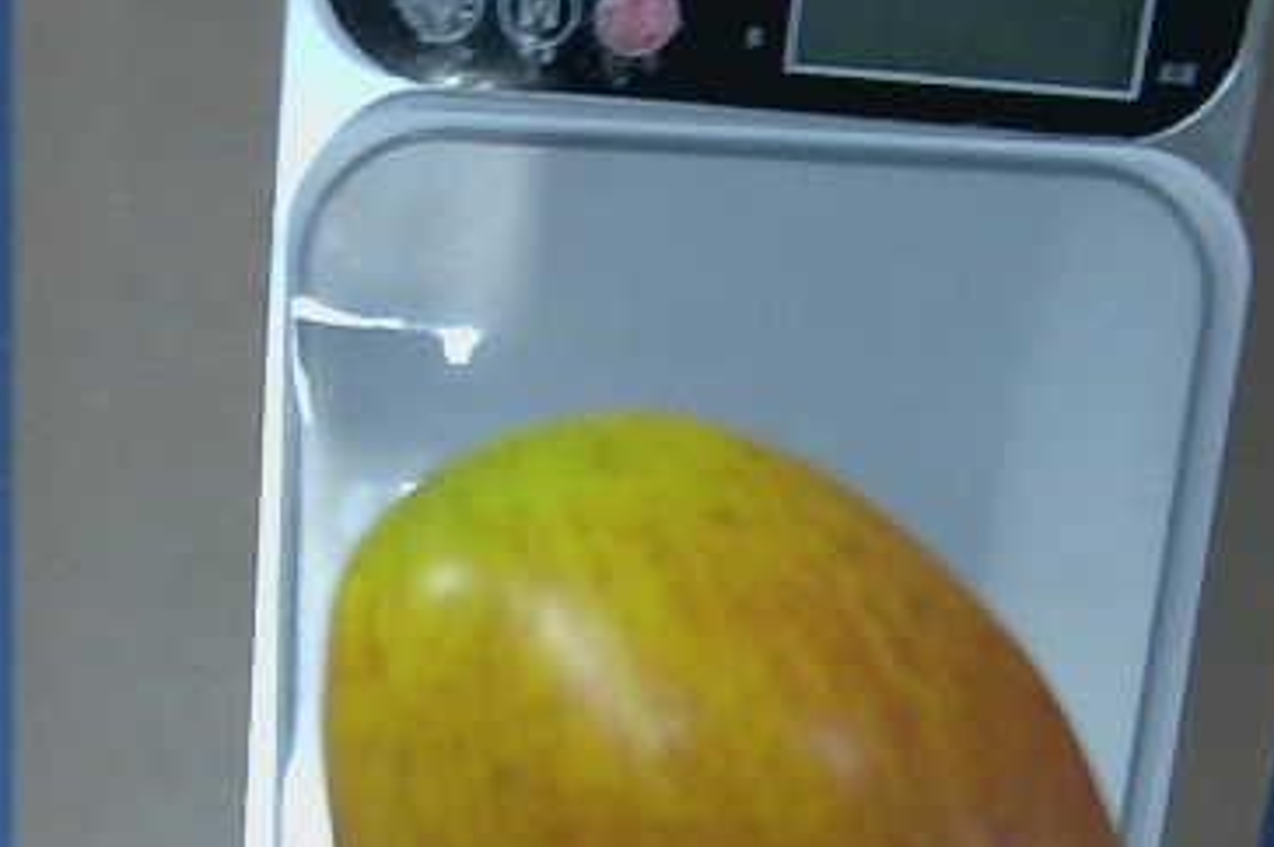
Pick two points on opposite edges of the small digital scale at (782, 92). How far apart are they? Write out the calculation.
Actual span ≈ 14.8 cm
Edge pixels: (272, 343), (1226, 401)
Apparent span = √((1226 − 272)² + (401 − 343)²) = 956 px
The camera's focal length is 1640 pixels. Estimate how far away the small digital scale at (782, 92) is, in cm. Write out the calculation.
Distance = focal length × actual span / apparent span = 1640 × 14.8 / 956 = 25.4 cm
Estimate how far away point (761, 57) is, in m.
0.24
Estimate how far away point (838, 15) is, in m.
0.24
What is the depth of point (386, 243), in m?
0.24
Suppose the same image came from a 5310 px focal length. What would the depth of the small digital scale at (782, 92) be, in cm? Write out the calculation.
Distance = focal length × actual span / apparent span = 5310 × 14.8 / 956 = 82.2 cm
